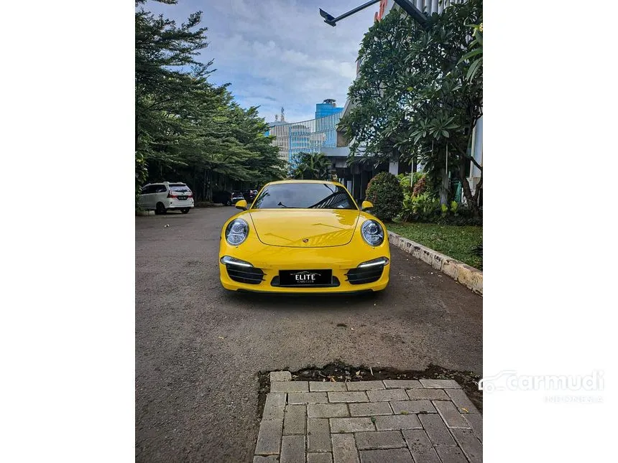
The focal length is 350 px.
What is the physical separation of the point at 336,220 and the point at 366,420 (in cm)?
205

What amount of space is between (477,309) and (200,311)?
2.39 m

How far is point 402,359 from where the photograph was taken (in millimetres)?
2135

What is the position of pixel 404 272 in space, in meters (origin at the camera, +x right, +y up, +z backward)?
(1.20, -0.52, -4.37)

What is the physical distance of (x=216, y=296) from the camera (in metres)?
3.31

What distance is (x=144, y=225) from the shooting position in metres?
10.5

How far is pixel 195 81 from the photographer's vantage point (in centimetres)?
1302

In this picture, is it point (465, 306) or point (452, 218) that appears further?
point (452, 218)

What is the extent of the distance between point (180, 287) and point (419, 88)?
645 cm

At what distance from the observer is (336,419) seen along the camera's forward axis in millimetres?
1550

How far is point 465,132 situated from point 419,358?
24.8 feet

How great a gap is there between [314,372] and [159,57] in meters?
12.4

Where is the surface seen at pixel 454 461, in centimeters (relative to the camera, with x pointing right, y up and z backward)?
(55, -86, -130)

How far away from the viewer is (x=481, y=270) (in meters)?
3.64

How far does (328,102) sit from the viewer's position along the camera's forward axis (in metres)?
35.2

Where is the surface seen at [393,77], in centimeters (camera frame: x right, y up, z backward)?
(217, 395, -893)

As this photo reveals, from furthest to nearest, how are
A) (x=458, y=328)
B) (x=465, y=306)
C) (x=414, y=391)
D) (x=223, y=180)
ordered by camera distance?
(x=223, y=180)
(x=465, y=306)
(x=458, y=328)
(x=414, y=391)

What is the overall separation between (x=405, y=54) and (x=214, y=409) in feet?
30.1

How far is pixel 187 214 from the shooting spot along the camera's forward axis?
16016 mm

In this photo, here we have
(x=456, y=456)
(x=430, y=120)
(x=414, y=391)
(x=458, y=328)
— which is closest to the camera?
(x=456, y=456)

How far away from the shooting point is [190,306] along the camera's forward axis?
306 cm

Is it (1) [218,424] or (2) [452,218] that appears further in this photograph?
(2) [452,218]

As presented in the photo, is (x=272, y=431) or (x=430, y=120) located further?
(x=430, y=120)
